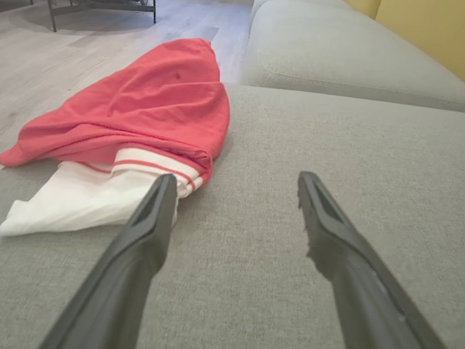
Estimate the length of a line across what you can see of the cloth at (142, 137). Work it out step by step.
Physical size ≈ 22.1 cm
Edges: (7, 216), (224, 91)
Apparent size = √((224 − 7)² + (216 − 91)²) = 250 px
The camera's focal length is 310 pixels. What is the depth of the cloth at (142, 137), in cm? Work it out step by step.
Depth = focal length × physical size / apparent size = 310 × 22.1 / 250 = 27.4 cm
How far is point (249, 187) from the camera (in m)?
0.28
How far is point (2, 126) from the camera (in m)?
1.03
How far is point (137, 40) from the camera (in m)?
1.82
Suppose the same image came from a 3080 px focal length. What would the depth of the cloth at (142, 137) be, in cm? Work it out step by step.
Depth = focal length × physical size / apparent size = 3080 × 22.1 / 250 = 272.3 cm
